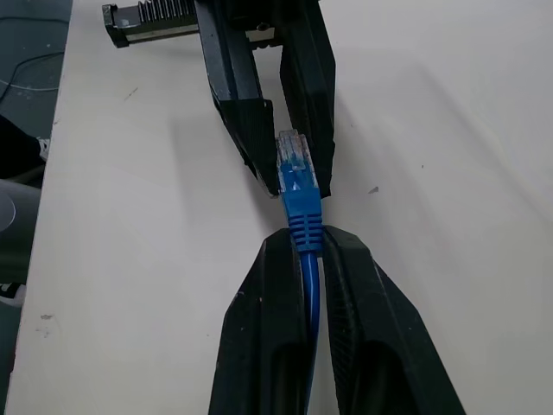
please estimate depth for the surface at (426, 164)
Roughly 18.9 centimeters from the viewpoint.

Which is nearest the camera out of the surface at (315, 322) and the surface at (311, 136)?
The surface at (315, 322), it seems.

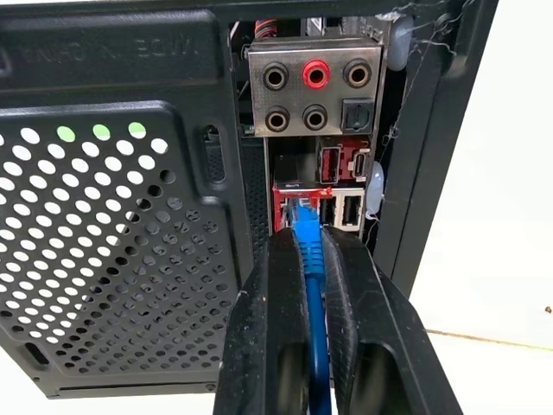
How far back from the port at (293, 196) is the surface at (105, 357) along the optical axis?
The gap is 4.9 centimeters.

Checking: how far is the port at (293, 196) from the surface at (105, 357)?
They're about 12.7 centimeters apart.

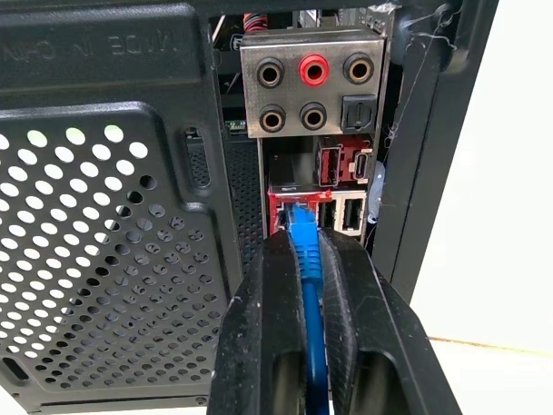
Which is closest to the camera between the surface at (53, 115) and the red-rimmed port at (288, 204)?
Going with the surface at (53, 115).

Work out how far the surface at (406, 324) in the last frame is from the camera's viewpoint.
Roughly 6.4 centimeters from the viewpoint.

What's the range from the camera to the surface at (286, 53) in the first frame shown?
12.2 centimeters, roughly.

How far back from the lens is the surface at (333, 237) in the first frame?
Roughly 8.7 centimeters from the viewpoint.

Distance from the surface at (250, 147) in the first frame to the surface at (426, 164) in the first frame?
Estimated: 12.5 centimeters.

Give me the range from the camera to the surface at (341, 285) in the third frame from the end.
Its depth is about 7.1 centimeters.

